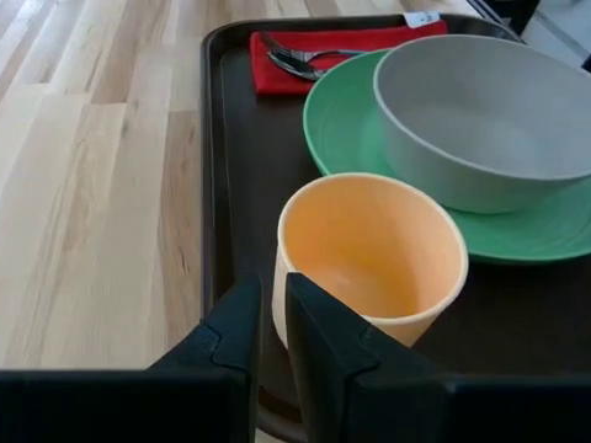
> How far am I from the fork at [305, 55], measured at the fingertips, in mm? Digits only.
400
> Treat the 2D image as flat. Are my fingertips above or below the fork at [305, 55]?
below
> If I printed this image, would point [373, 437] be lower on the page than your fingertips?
yes
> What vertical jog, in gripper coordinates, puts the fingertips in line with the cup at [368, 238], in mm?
down: 34
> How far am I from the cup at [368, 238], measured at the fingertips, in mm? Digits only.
146
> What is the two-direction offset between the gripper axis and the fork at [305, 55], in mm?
right: 60 and up: 81
